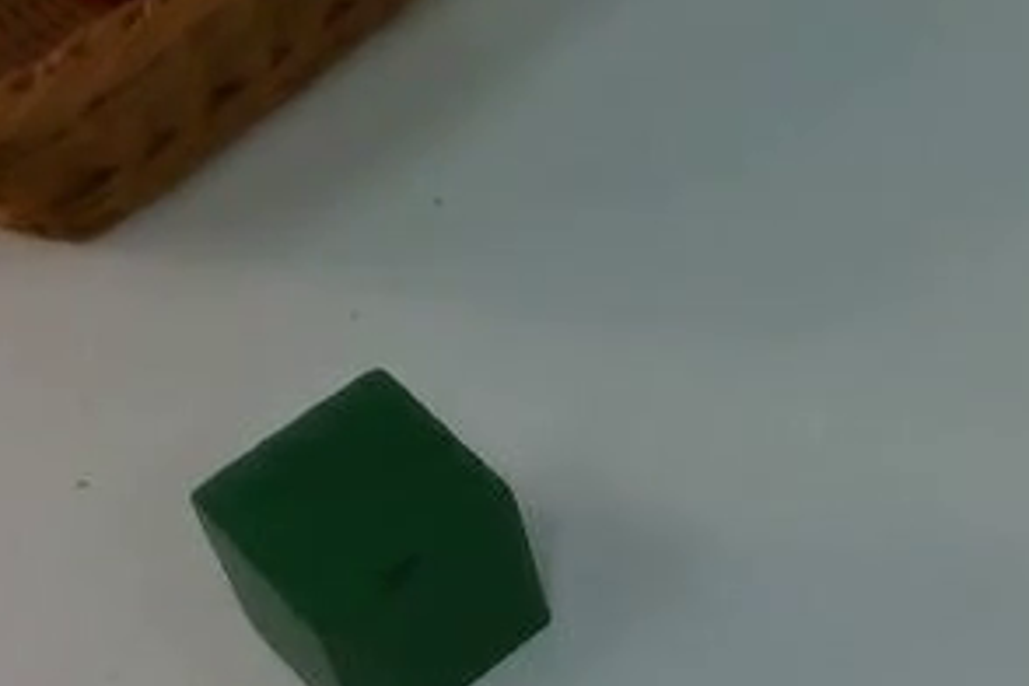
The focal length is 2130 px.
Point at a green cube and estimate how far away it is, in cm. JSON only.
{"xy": [376, 551], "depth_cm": 42.3}
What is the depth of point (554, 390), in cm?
51.1
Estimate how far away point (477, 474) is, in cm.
43.4
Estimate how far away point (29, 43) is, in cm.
59.1
